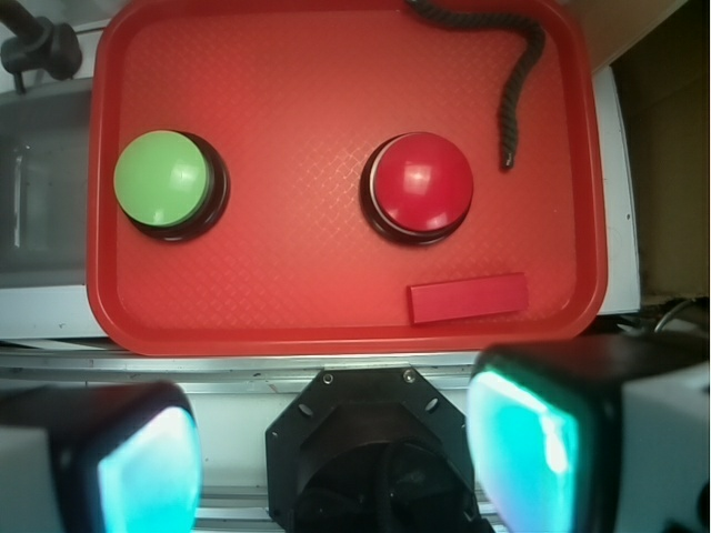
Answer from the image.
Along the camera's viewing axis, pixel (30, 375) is 28.5 centimetres out.
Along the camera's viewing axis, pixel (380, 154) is 26.7 centimetres out.
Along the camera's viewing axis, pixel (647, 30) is 22.1 centimetres out.
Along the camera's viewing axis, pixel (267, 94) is 29.2 centimetres out.
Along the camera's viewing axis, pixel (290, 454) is 26.5 centimetres out.
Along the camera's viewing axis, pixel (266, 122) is 29.1 centimetres out.
